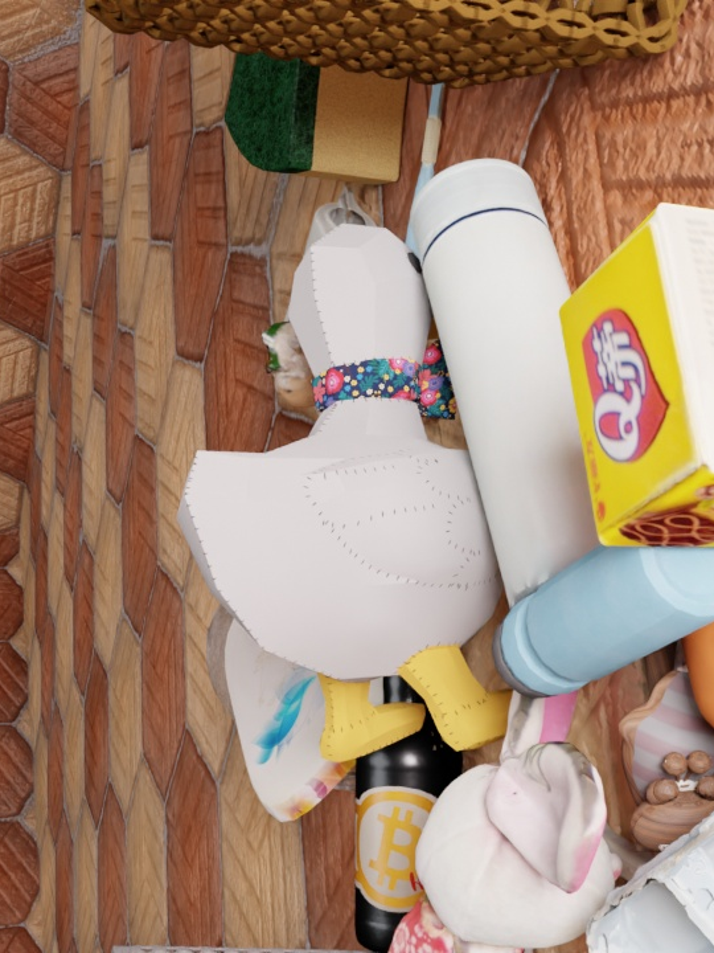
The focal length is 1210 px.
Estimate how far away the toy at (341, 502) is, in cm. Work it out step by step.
Edges: (337, 225), (473, 750)
Actual span across the line of sight ≈ 26.6 cm
Span in pixels = sqrt((473 - 337)^2 + (750 - 225)^2) = 542 px
Depth = focal length * actual span / span in pixels = 1210 * 26.6 / 542 = 59.4 cm
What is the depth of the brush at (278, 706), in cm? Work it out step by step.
Edges: (233, 621), (307, 812)
Actual span across the line of sight ≈ 15.3 cm
Span in pixels = sqrt((307 - 233)^2 + (812 - 621)^2) = 205 px
Depth = focal length * actual span / span in pixels = 1210 * 15.3 / 205 = 90.3 cm
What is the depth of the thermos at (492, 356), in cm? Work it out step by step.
Edges: (461, 162), (572, 564)
Actual span across the line of sight ≈ 19.0 cm
Span in pixels = sqrt((572 - 461)^2 + (564 - 162)^2) = 417 px
Depth = focal length * actual span / span in pixels = 1210 * 19.0 / 417 = 55.1 cm
